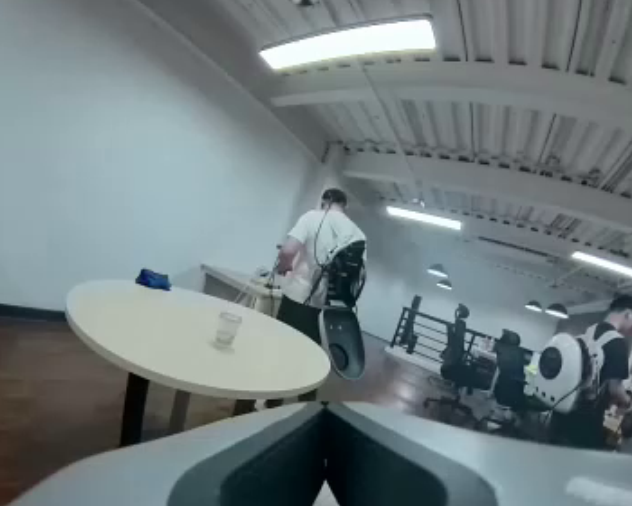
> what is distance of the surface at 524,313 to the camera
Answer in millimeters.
3737 mm, roughly.
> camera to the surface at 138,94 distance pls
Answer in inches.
Looks like 67 in.
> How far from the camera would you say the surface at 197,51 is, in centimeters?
Looks like 192 cm.
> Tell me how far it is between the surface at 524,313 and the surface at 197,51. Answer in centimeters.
Straight line: 547 cm.
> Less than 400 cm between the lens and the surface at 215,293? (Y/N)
Y
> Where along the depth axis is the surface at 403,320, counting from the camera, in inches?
It's about 169 in away.
